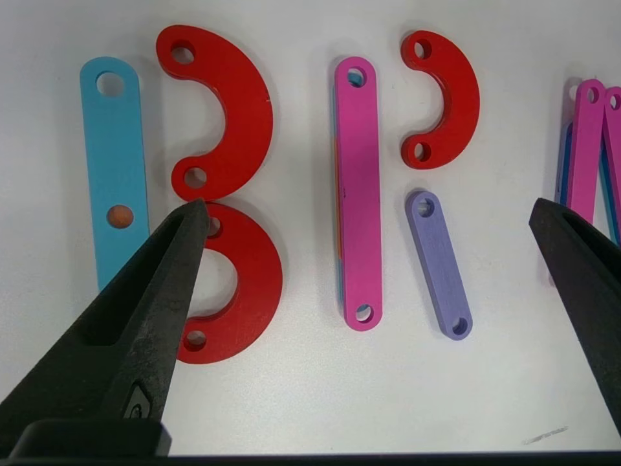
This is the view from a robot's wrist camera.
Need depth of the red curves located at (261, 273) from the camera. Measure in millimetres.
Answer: 192
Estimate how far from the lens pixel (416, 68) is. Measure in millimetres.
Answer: 207
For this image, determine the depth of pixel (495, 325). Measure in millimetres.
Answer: 245
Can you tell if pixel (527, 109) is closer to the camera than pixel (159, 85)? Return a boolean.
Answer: False
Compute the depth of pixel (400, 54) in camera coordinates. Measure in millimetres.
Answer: 207
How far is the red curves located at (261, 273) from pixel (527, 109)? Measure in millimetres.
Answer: 179
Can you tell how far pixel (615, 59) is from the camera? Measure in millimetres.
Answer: 249
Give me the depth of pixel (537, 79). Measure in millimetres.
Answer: 233
